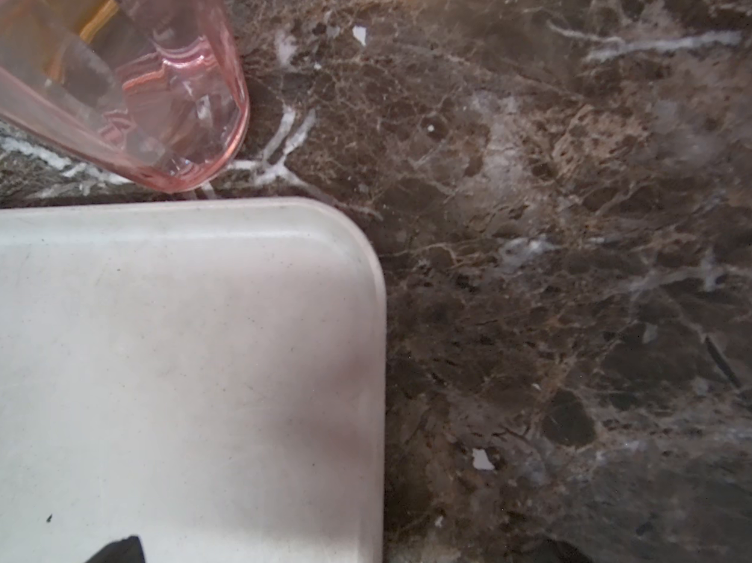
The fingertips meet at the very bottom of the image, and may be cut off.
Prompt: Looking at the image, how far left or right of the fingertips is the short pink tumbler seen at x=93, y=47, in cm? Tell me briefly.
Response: It's 6 cm to the left.

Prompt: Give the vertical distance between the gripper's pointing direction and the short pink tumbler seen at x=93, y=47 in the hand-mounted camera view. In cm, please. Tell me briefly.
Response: Estimate: 10 cm up.

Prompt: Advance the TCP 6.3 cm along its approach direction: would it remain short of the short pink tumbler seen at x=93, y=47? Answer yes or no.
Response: no

